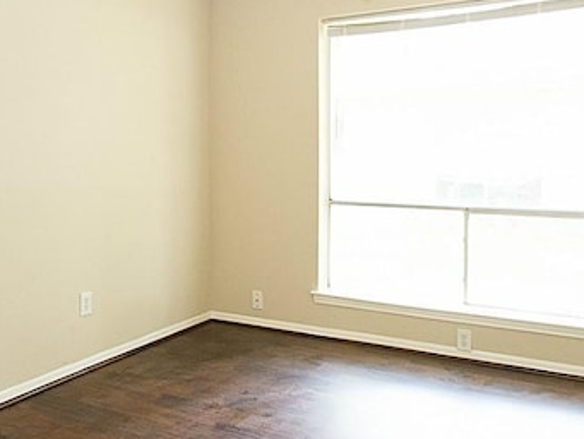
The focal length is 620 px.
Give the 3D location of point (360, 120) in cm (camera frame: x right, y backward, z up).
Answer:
(46, -425, 68)

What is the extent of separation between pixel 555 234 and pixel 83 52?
295 cm

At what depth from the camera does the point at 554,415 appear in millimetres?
3179

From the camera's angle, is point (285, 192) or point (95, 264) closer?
point (95, 264)

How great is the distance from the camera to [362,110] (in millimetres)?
4245

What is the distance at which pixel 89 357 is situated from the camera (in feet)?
12.0

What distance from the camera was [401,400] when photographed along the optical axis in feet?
10.9

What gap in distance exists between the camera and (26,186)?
10.3 feet

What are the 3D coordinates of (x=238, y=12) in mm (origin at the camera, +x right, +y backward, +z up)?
(-396, -4473, 1542)

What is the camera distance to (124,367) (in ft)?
12.1

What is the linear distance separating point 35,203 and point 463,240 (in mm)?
2579

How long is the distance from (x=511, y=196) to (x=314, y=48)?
161 centimetres

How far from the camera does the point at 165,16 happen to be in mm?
4101

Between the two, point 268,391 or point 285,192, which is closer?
point 268,391

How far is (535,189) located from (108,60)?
2.67 metres

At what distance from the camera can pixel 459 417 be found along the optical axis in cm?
314

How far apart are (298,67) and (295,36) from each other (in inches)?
8.8

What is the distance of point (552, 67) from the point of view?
3.67m

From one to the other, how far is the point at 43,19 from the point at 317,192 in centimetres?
211

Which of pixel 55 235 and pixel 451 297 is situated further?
pixel 451 297

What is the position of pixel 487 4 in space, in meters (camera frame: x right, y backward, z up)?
(1.18, -3.77, 1.31)
